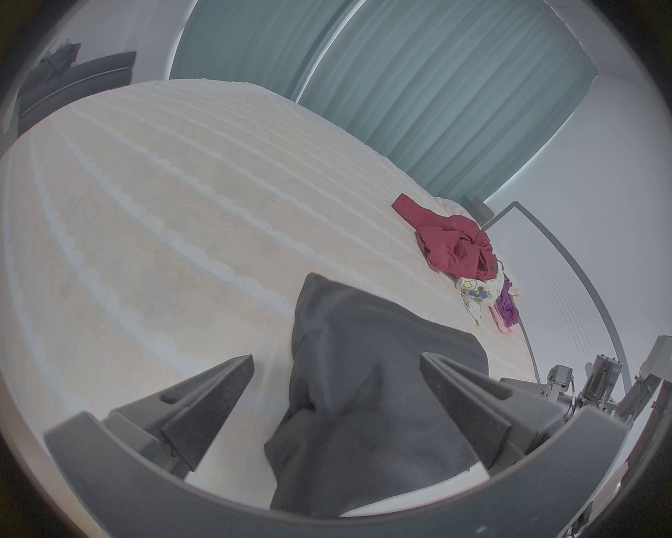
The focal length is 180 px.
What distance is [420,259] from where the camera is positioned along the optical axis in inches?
14.27

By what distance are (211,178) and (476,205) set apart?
1846mm

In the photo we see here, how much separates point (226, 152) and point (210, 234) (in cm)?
18.6

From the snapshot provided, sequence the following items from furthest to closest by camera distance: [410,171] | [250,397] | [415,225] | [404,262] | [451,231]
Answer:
[410,171] → [415,225] → [451,231] → [404,262] → [250,397]

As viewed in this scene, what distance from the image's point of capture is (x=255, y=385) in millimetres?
108

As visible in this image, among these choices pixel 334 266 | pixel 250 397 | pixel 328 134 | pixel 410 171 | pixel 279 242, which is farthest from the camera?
pixel 410 171

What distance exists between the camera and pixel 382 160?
2.878 ft

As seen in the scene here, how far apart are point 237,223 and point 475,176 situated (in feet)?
6.091

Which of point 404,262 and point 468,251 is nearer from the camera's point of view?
point 404,262

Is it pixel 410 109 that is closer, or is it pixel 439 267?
pixel 439 267

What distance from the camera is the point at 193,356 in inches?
3.79

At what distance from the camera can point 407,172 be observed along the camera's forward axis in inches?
52.89

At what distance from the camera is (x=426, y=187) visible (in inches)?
55.46

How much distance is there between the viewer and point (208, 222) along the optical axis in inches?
6.25

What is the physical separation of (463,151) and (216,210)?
68.11 inches

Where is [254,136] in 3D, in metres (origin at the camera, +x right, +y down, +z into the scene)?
(-0.175, -0.287, 0.319)

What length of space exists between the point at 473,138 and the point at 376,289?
165.9 cm

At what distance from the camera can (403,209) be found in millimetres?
449

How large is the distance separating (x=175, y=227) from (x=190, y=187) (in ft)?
0.220

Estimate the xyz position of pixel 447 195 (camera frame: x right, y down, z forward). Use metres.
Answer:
(1.018, -0.671, 1.429)

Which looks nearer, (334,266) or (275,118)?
(334,266)

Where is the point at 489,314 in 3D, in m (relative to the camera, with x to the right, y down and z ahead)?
(0.486, 0.144, 0.458)

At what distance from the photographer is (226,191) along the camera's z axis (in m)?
0.194
